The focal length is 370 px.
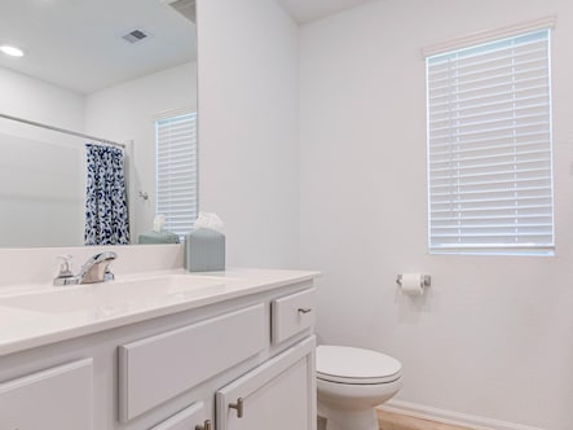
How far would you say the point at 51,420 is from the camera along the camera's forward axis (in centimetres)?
52

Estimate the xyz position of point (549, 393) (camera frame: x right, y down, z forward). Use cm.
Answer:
(127, 86, 166)

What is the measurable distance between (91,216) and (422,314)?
166 centimetres

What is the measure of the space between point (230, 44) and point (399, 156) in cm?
107

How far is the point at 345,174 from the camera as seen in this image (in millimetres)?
2277

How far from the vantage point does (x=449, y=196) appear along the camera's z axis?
1958 millimetres

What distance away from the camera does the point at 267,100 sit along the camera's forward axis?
2122 millimetres

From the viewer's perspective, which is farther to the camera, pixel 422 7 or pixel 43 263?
pixel 422 7

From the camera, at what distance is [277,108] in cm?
223

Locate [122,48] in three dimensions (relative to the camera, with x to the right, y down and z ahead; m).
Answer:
(-0.57, -0.58, 1.36)

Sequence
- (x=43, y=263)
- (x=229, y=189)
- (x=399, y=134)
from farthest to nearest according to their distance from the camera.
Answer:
(x=399, y=134) > (x=229, y=189) > (x=43, y=263)

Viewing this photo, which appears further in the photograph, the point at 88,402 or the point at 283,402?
the point at 283,402

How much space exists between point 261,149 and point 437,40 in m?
1.14

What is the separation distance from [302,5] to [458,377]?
233cm

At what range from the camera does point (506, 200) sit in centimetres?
181

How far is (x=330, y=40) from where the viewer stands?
2387 millimetres

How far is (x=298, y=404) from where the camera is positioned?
118 cm

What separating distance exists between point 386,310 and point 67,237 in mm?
1617

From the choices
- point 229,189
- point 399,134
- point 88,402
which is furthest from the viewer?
point 399,134

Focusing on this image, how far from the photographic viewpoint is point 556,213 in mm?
1682

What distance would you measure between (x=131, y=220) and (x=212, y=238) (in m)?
0.29

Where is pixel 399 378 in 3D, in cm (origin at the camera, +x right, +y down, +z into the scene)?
(49, 70, 153)

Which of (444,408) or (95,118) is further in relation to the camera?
(444,408)
